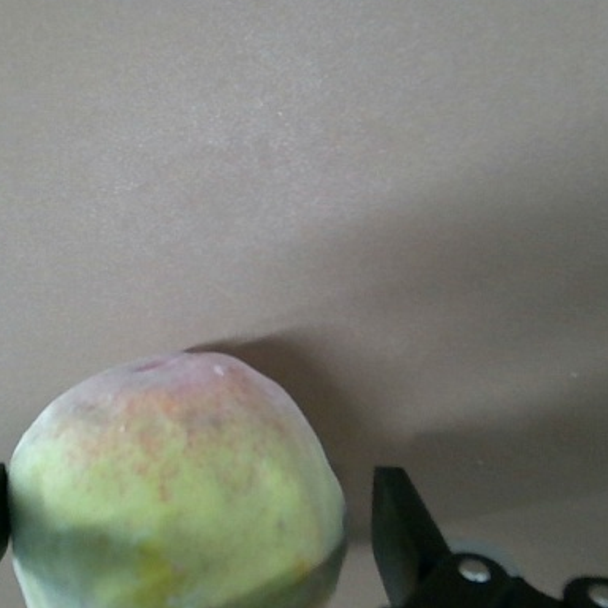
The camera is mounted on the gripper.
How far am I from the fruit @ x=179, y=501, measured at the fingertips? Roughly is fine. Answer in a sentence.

The straight-line distance between the gripper tips and the fruit @ x=179, y=501 is 4cm.

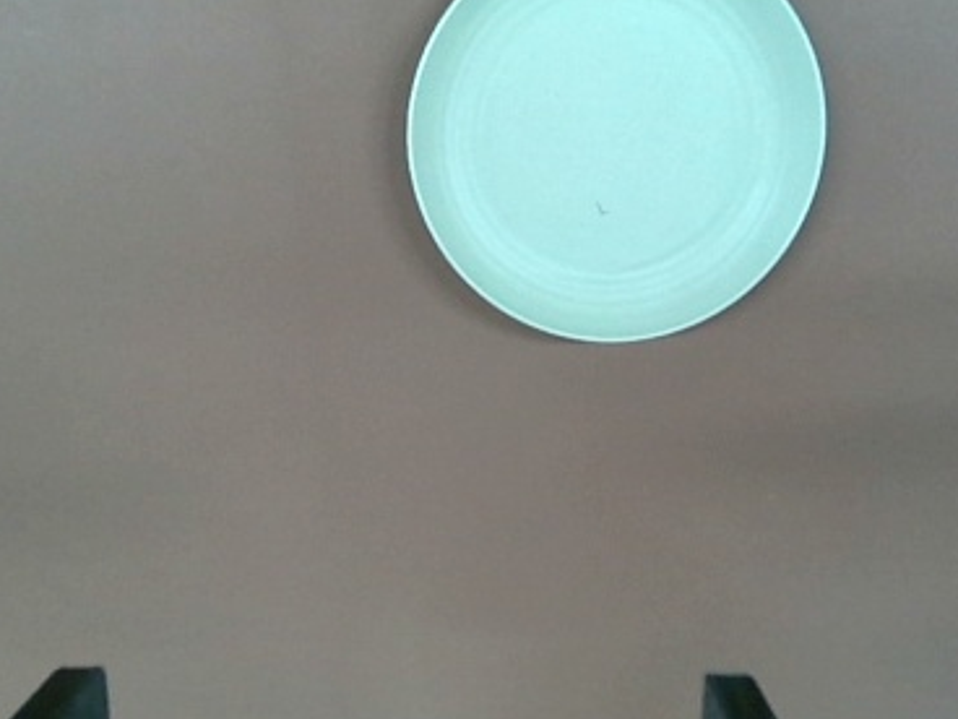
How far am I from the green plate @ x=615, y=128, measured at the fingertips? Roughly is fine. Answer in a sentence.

The straight-line distance between the gripper tips and the green plate @ x=615, y=128 is 44cm.

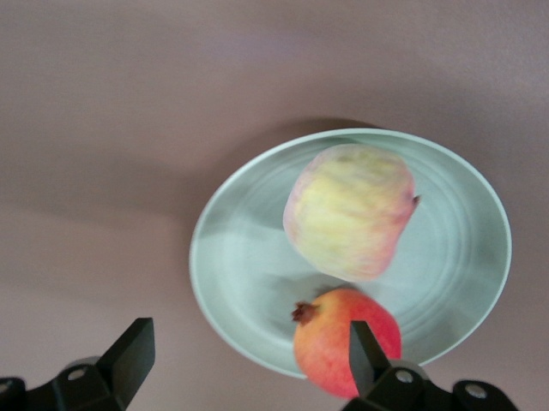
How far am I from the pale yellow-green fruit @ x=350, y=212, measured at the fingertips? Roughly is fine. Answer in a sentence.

The straight-line distance between the gripper tips and the pale yellow-green fruit @ x=350, y=212 is 8cm.

